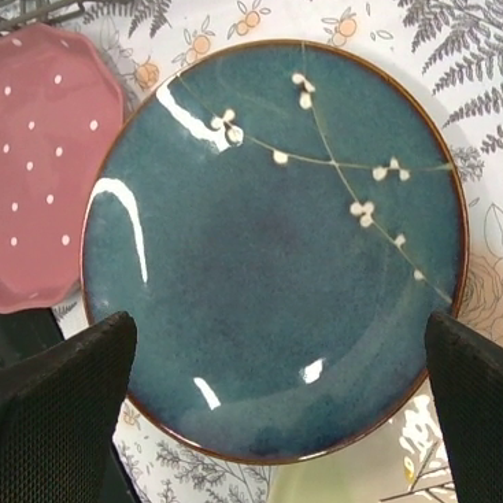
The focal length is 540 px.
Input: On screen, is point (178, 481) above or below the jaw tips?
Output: Below.
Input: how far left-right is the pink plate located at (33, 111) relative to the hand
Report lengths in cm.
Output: 17.6 centimetres to the left.
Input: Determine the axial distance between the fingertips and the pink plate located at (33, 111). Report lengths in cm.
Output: Around 23.9 centimetres.
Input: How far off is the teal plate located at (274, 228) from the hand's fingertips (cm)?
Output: Around 14.6 centimetres.
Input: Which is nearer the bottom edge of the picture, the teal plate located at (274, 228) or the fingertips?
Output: The fingertips.
